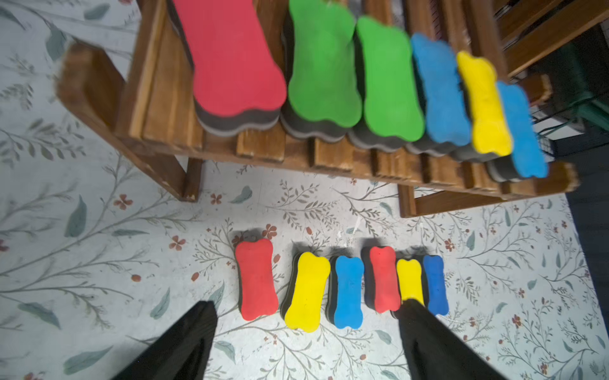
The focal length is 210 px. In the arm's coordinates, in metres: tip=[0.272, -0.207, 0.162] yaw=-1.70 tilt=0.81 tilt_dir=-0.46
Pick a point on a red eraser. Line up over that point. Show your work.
Red eraser: pixel (257, 279)
Spot straight below the gripper: (262, 280)
Gap right in the image ≈ -0.005 m
Gap up in the image ≈ 0.000 m
Image right, in the arm's axes = (cos(yaw), sin(yaw)) = (cos(-1.70), sin(-1.70)) = (-0.129, -0.992)
Image up, in the arm's axes = (-sin(yaw), cos(yaw)) = (0.992, -0.129)
Move = gap right × image right + gap up × image up = -0.005 × (-0.129, -0.992) + 0.000 × (0.992, -0.129) = (0.001, 0.005) m
Target = tip + move = (0.272, -0.207) + (0.001, 0.005) = (0.273, -0.202) m
Distance to move = √(0.001² + 0.005²) = 0.005 m
Lined up before moving (within 0.02 m)? 0.005 < 0.02, so yes
